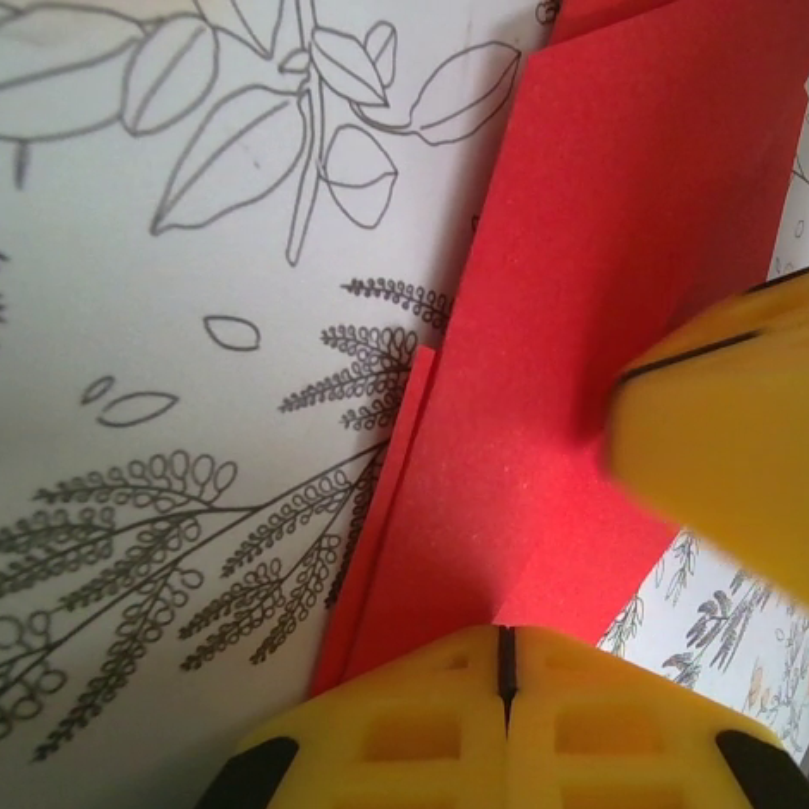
left-right and up-down from the tool axis to the red paper located at x=642, y=179 (centimetres; positive means left and down) = (-2.0, -6.0)
approach-axis distance from the fingertips to the red paper located at x=642, y=179 (centimetres) = 3.3
